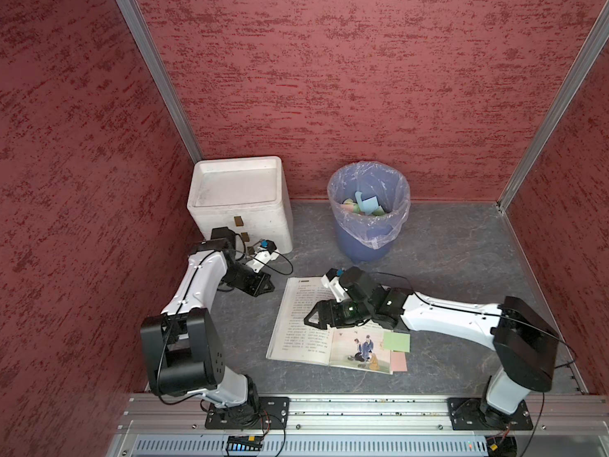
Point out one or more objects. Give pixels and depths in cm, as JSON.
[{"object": "aluminium front rail", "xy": [304, 413], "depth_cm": 76.8}, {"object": "clear plastic bin liner", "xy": [384, 184], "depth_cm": 99.2}]
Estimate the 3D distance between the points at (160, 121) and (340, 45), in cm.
57.3
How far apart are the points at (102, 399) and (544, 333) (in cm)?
93.1
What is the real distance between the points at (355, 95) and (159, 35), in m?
0.553
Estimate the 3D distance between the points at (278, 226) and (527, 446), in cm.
86.3
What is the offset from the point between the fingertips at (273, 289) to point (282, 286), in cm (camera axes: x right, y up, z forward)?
-0.4, -1.7, 13.9
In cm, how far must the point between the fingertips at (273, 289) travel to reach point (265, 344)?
16.4
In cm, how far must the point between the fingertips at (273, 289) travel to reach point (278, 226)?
20.4
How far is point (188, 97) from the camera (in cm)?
93.4
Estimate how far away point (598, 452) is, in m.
0.720
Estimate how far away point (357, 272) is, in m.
0.656
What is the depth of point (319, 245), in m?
1.093
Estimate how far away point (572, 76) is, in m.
0.859
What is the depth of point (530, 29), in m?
0.787
